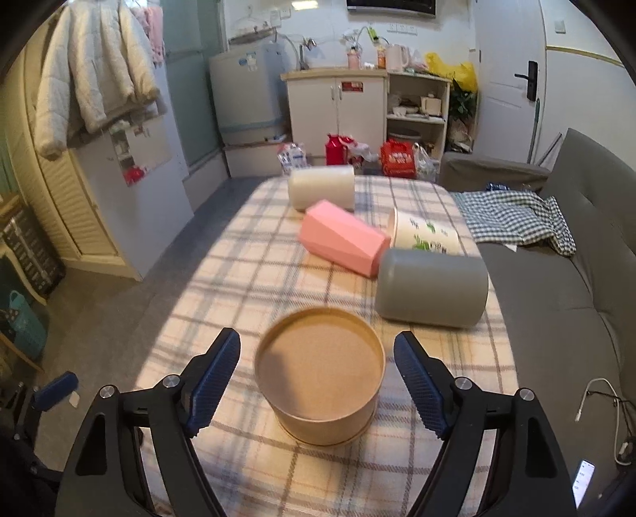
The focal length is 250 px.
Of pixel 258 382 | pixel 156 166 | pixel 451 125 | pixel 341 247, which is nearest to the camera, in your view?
pixel 258 382

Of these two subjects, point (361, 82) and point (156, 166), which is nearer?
point (156, 166)

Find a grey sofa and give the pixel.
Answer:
[557, 286]

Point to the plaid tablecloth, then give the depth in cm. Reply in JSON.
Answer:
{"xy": [247, 271], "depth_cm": 30.3}

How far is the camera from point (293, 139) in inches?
66.70

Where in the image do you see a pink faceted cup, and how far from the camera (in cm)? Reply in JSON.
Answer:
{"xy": [342, 243], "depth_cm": 26.5}

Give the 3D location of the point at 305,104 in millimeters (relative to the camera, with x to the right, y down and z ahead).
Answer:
(-93, -1170, 1492)

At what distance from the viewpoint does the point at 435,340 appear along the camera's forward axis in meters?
0.21

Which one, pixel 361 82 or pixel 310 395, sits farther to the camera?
pixel 361 82

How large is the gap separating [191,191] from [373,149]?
1.34 metres

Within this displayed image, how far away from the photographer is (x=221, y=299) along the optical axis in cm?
27.2

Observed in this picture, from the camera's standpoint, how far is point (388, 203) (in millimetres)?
402

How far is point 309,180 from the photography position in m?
0.35

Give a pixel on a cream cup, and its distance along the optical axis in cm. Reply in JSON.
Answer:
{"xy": [322, 187], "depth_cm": 34.9}

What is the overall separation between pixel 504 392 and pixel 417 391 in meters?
0.17

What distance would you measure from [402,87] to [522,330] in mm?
1869

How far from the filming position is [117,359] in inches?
28.03

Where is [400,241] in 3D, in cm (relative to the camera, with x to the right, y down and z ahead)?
(8.7, -2.7, 24.7)

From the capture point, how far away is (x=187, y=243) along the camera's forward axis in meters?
1.25

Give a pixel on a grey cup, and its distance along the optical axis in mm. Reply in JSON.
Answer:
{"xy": [431, 286], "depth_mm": 192}

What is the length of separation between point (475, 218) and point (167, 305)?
49.14 inches

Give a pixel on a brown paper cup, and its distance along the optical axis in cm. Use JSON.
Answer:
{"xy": [322, 376], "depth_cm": 12.5}

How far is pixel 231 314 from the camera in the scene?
0.836ft
